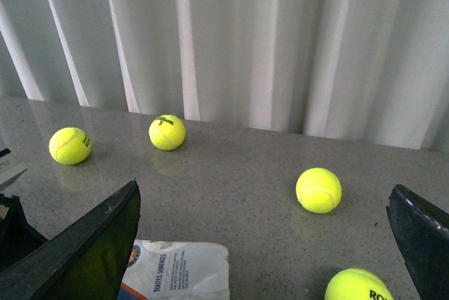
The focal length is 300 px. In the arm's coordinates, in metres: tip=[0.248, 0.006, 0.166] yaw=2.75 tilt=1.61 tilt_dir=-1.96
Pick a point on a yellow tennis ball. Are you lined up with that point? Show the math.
Yellow tennis ball: at (318, 187)
Going straight down, the gripper lands: below the image
Error right in the image ≈ 0.107 m
Error up in the image ≈ 0.260 m
Image right, in the arm's axes = (cos(yaw), sin(yaw)) = (cos(2.75), sin(2.75)) = (-0.924, 0.382)
Image up, in the arm's axes = (-sin(yaw), cos(yaw)) = (-0.382, -0.924)
Move = error right × image right + error up × image up = 0.107 × (-0.924, 0.382) + 0.260 × (-0.382, -0.924) = (-0.198, -0.199) m
Goal = tip + move = (0.248, 0.006) + (-0.198, -0.199) = (0.050, -0.193) m
Distance to move = √((-0.198)² + (-0.199)²) = 0.281 m
Lined up (within 0.02 m)? 0.281 ≥ 0.02, so no
